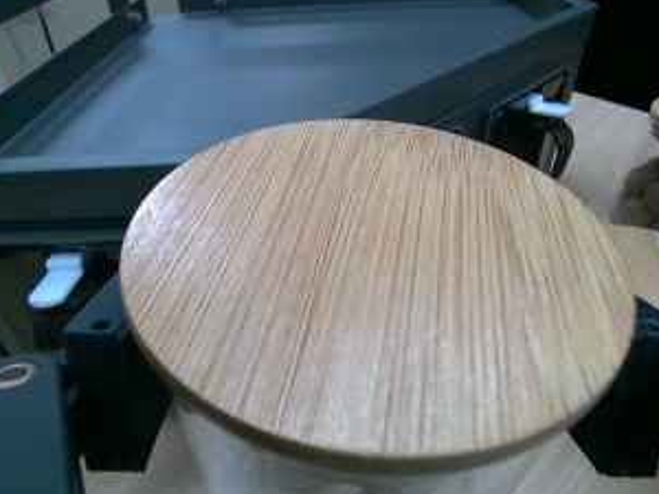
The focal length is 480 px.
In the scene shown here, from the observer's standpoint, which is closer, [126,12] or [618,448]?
[618,448]

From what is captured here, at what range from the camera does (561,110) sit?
233 millimetres

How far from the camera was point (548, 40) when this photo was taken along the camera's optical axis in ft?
0.791

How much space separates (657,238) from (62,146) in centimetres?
25.0

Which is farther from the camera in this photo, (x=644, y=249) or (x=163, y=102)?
(x=163, y=102)

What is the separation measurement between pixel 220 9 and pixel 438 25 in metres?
0.172

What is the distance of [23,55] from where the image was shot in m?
1.247

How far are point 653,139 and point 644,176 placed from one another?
0.080ft

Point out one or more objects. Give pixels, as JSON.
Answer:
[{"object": "broad lid", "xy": [378, 293]}]

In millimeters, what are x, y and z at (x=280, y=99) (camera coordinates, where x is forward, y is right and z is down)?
(224, -24, -70)

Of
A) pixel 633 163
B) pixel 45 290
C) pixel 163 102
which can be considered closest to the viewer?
pixel 45 290

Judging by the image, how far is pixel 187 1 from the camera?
0.366 metres

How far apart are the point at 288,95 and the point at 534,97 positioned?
12.2 centimetres

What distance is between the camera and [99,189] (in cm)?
13.6

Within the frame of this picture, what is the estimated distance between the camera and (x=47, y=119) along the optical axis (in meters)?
0.213

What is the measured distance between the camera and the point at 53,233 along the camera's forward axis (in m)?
0.145

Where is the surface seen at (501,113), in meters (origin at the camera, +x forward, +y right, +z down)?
(0.230, 0.082, -0.064)

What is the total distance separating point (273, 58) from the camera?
0.271 meters
